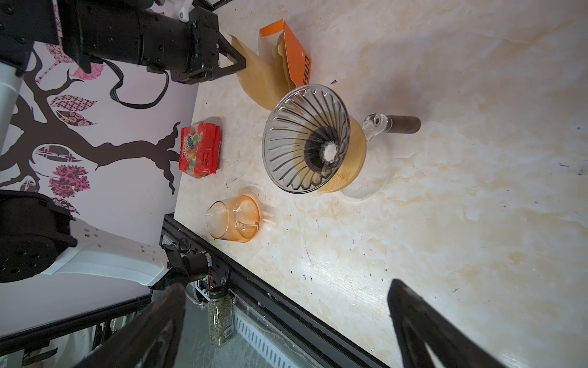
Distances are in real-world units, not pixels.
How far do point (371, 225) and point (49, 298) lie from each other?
34.36 inches

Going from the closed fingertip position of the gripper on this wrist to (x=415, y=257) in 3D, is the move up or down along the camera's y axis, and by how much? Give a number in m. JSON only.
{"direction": "down", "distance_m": 0.060}

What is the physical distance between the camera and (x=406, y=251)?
302 millimetres

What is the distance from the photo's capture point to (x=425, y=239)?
0.950 feet

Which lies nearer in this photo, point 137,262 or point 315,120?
point 315,120

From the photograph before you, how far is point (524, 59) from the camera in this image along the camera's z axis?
250mm

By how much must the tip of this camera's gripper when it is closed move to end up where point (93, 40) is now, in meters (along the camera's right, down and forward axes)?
(-0.185, -0.172, 0.104)

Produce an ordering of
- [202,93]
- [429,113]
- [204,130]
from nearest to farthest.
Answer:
[429,113]
[204,130]
[202,93]

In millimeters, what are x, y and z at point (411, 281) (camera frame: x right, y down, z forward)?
(180, 142, 294)

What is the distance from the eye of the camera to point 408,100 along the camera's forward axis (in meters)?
0.323

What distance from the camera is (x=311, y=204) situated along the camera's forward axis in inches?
15.97

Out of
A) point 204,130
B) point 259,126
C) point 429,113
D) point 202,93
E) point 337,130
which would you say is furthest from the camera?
point 202,93

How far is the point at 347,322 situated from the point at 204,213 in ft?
1.511

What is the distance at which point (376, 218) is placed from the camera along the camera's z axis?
0.331m

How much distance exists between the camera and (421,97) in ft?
1.023

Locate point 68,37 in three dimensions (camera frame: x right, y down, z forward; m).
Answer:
(-0.212, -0.125, 0.200)

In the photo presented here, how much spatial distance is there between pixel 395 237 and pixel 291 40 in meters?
0.356

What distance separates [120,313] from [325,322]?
2.448 feet

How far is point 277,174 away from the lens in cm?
24.1

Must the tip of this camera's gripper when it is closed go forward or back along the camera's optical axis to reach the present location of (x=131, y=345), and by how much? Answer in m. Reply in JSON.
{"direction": "back", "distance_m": 0.030}

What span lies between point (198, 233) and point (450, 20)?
0.714 metres

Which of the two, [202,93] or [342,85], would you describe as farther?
[202,93]

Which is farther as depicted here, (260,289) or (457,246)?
(260,289)

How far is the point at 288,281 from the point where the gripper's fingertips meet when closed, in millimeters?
357

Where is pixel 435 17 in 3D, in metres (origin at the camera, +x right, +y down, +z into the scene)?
(0.228, -0.223, 0.312)

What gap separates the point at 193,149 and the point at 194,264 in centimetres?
29.9

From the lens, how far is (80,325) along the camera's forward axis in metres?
0.623
